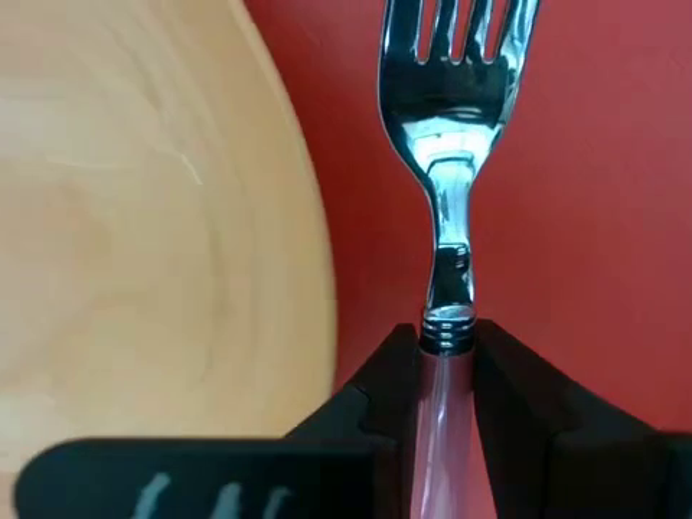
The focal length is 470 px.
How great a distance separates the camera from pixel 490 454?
0.079m

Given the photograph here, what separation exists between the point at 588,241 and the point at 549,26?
0.057 meters

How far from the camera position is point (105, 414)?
0.167 metres

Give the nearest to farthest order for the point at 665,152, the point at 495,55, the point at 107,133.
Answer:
1. the point at 495,55
2. the point at 665,152
3. the point at 107,133

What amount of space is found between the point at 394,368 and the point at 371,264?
0.183 ft

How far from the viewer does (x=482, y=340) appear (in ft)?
0.295

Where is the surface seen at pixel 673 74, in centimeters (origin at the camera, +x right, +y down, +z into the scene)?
(8.1, -4.6, 10.6)

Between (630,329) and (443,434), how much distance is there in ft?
0.238

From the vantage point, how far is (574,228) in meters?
0.122

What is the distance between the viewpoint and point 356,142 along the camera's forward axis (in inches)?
4.82

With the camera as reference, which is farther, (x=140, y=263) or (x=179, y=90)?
(x=140, y=263)

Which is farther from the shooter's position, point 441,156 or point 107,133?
point 107,133

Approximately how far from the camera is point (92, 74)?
13.6 cm

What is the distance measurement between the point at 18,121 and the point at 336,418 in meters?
0.146

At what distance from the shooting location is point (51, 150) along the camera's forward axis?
149 millimetres

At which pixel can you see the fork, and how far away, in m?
(454, 65), 0.089 m

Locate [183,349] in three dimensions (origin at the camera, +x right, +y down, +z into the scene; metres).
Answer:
(-0.050, 0.028, 0.149)

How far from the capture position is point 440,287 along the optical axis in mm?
93
